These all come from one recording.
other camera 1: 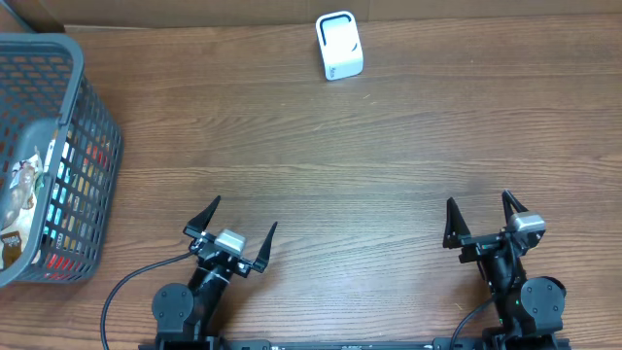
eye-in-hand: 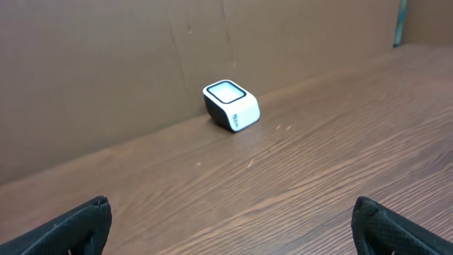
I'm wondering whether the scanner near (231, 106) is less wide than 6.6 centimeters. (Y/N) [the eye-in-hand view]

N

